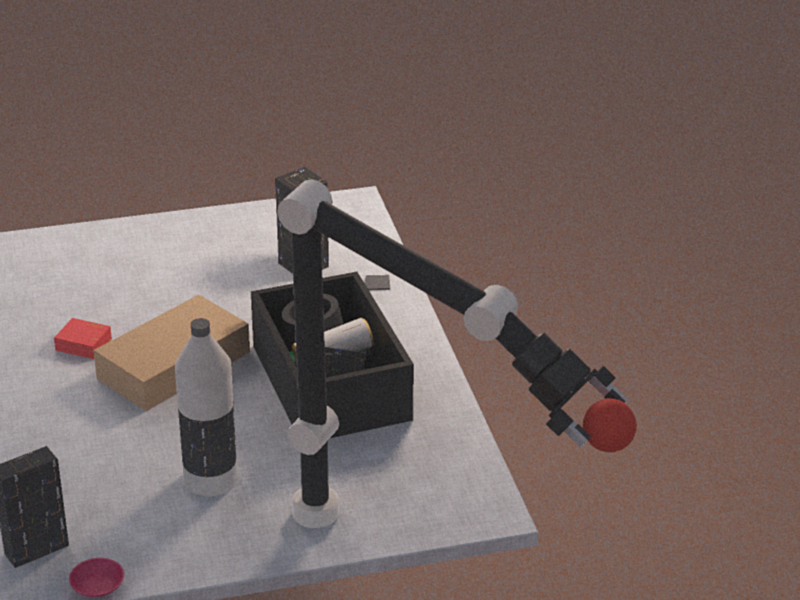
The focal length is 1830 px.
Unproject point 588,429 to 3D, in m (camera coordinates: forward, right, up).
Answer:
(2.518, 0.260, -0.178)

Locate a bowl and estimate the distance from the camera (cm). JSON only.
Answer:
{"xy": [96, 577], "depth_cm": 279.7}

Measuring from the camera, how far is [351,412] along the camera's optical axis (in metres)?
3.073

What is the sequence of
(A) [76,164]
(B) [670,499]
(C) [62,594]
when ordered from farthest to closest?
(A) [76,164], (B) [670,499], (C) [62,594]

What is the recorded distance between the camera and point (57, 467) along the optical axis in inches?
109.08

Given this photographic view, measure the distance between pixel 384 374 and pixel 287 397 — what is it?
18.0cm

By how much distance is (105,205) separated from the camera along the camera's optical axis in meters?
5.234

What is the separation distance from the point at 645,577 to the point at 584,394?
0.660 m

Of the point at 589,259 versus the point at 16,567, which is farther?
the point at 589,259

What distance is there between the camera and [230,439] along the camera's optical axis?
2926 mm

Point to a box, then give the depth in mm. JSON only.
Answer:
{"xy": [82, 337], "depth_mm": 3277}

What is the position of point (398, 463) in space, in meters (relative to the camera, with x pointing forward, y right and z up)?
(3.035, -0.002, -0.271)

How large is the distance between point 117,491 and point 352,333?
18.96 inches

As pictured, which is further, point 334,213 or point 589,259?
point 589,259

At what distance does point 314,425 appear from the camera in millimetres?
2796

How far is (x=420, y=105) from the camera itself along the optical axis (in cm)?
574.3

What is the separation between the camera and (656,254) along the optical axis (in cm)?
503.6

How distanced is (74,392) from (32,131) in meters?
2.555

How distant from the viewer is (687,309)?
15.797 ft
